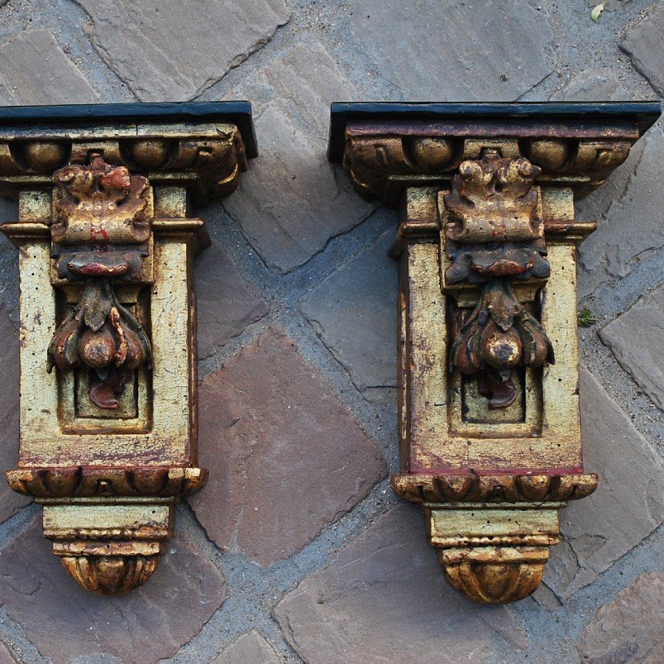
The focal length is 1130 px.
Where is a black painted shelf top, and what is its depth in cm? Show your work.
Location: (484, 113)
Opposite edges: (332, 119), (660, 107)
Size in the image = √((660 - 332)² + (119 - 107)²) = 328 px
True size ≈ 19.6 cm
Depth = focal length × true size / size in the image = 1130 × 19.6 / 328 = 67.5 cm
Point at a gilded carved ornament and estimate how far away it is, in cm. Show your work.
Location: (487, 317)
Opposite edges: (483, 107), (495, 603)
Size in the image = √((495 - 483)² + (603 - 107)²) = 496 px
True size ≈ 30.6 cm
Depth = focal length × true size / size in the image = 1130 × 30.6 / 496 = 69.7 cm
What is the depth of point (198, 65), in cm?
76.8
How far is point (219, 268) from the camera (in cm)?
75.7
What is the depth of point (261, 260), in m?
0.76
